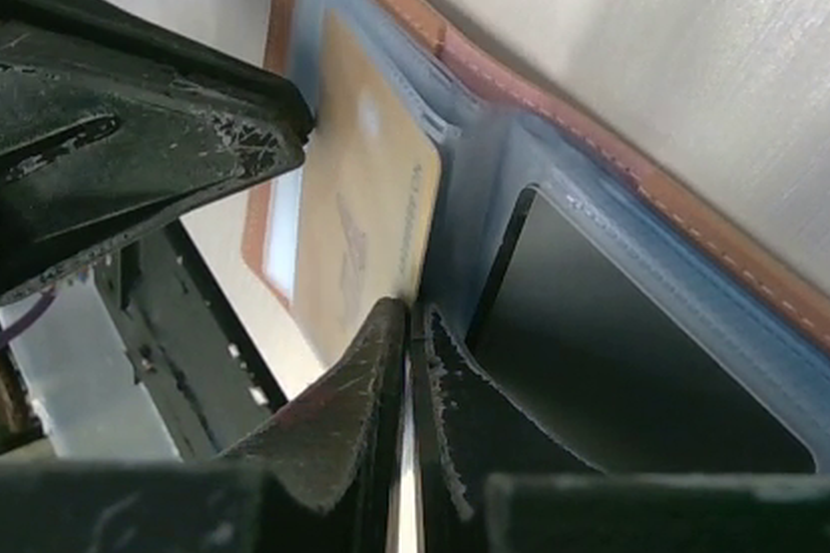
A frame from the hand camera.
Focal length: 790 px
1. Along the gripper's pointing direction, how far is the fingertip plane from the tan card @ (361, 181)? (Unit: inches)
Roughly 0.9 in
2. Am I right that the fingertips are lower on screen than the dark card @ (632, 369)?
No
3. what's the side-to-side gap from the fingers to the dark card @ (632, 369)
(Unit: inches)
1.3 in right
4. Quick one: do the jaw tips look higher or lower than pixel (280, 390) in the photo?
Higher
